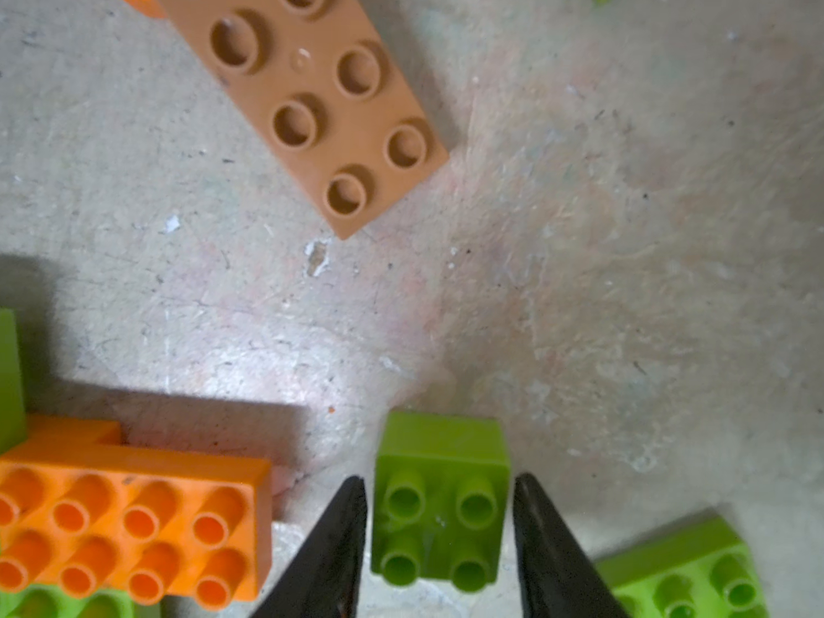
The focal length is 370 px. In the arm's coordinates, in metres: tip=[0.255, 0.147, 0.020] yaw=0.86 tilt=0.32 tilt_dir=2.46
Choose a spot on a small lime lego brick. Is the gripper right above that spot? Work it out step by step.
Small lime lego brick: pixel (439, 529)
Where the gripper would land: (438, 497)
Offset right in the picture ≈ 0.000 m
Offset up in the picture ≈ -0.001 m
Picture right, in the arm's axes = (cos(yaw), sin(yaw)) = (cos(0.86), sin(0.86)) = (0.652, 0.758)
Picture up, in the arm's axes = (-sin(yaw), cos(yaw)) = (-0.758, 0.652)
Move = offset right · picture right + offset up · picture up = 0.000 · (0.652, 0.758) + (-0.001) · (-0.758, 0.652) = (0.001, -0.001) m
Goal = tip + move = (0.255, 0.147) + (0.001, -0.001) = (0.256, 0.146) m
Length of the move = √(0.001² + (-0.001)²) = 0.001 m
Lined up (within 0.02 m)? 0.001 < 0.02, so yes
